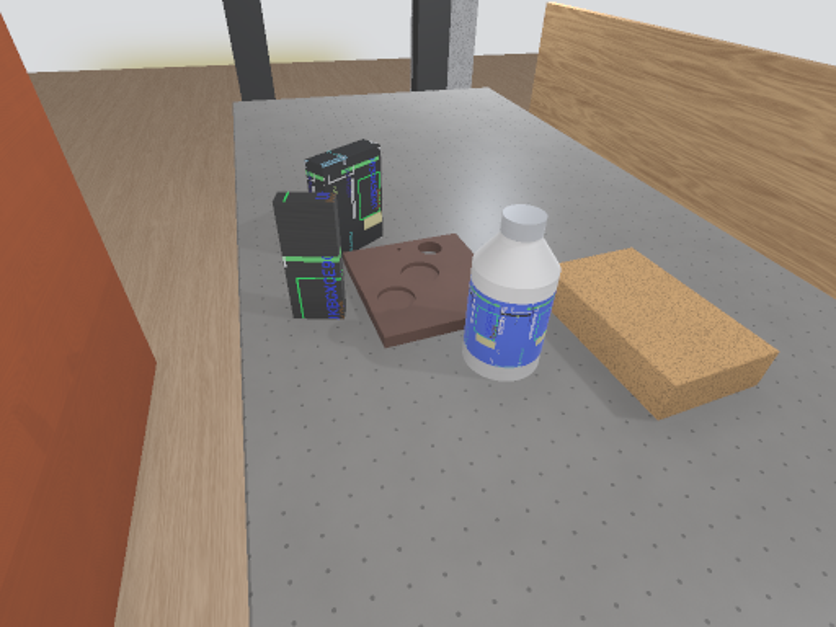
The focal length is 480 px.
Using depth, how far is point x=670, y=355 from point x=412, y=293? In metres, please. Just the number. 0.219
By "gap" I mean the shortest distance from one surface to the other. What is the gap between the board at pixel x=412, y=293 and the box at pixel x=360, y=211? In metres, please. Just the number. 0.006
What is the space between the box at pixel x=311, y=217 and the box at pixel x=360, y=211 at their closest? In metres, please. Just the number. 0.074
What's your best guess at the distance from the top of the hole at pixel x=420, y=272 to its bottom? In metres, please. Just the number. 0.005
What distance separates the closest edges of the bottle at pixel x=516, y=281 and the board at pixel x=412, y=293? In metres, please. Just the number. 0.007
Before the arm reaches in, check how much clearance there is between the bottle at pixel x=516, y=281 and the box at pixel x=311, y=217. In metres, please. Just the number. 0.110
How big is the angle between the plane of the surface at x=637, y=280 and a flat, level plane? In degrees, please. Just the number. 0
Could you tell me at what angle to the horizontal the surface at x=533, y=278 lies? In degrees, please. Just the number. 54
